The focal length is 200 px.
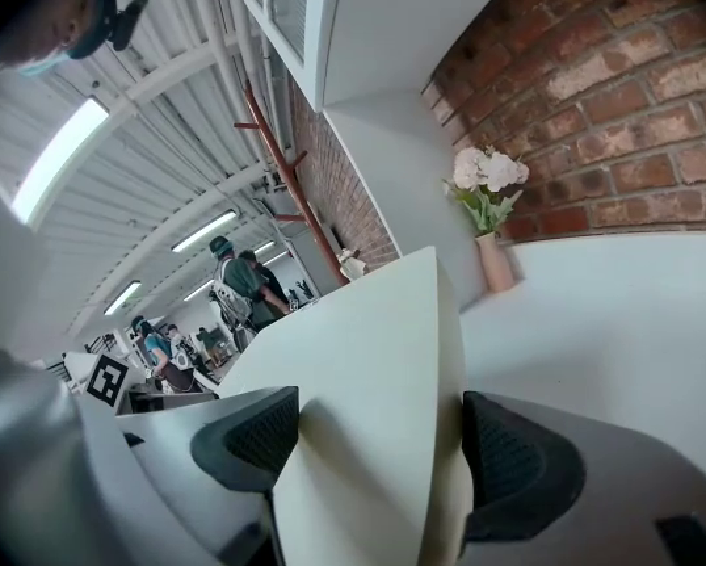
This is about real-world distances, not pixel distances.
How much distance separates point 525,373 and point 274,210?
423.2 centimetres

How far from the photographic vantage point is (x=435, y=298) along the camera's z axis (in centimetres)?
9.2

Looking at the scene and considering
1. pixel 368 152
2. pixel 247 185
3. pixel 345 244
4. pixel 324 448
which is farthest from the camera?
pixel 247 185

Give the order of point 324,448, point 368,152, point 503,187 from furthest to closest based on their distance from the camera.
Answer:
point 368,152, point 503,187, point 324,448

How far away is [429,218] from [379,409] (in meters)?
0.38

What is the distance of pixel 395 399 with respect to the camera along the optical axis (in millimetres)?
64

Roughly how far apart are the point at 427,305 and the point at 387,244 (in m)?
1.18

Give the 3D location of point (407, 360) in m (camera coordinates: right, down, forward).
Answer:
(0.022, 0.031, 0.075)

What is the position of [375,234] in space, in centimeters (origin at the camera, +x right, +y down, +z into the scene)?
(15.1, -33.0, 132.4)

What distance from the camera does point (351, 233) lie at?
1888mm

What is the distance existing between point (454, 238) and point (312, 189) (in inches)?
97.96

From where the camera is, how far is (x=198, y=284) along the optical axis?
4.07 m

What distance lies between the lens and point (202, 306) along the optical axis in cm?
430.5

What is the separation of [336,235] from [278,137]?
1333 millimetres

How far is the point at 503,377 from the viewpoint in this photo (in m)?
0.19

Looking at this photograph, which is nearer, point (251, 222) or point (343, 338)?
point (343, 338)

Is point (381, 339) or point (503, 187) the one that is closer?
point (381, 339)

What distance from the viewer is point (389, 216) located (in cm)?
35.7

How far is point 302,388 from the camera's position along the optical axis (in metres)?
0.10

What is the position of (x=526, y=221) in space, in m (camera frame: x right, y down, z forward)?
(0.397, -0.152, 0.352)

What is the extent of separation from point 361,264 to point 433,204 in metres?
0.31

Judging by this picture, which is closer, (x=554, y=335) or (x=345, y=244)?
(x=554, y=335)

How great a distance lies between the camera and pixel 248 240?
4005 mm
